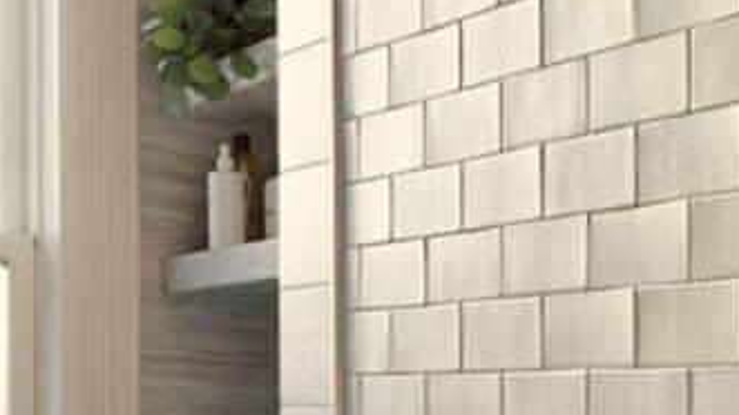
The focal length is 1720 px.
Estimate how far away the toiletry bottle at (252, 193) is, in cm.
269.1
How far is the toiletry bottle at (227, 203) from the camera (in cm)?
265.2
